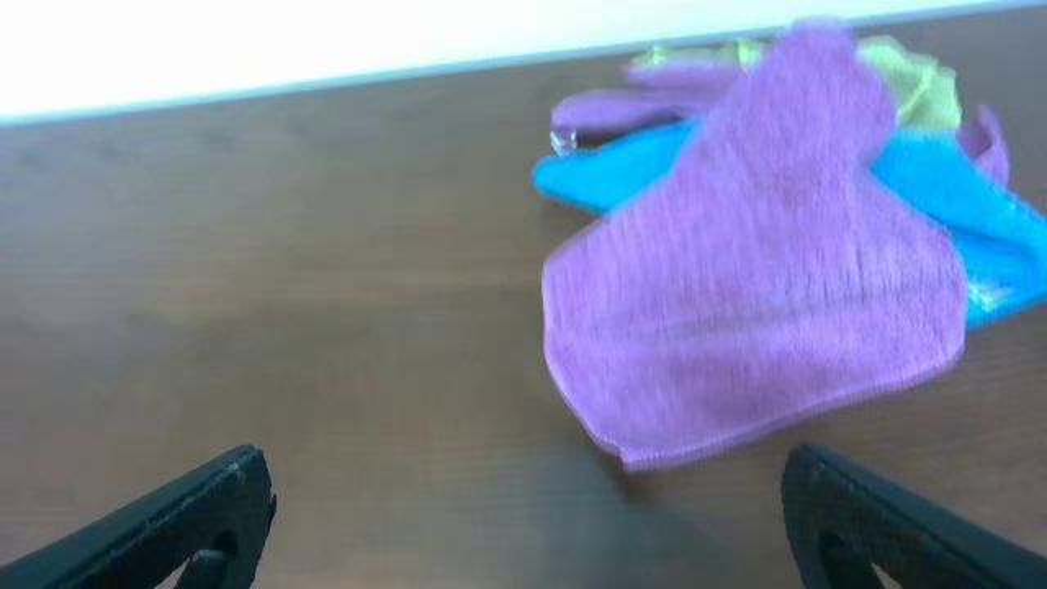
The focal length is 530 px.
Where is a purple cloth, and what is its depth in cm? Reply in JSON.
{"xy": [754, 300], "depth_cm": 24.9}
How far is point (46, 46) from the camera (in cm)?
57.7
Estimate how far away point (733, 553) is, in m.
0.213
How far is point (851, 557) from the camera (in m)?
0.077
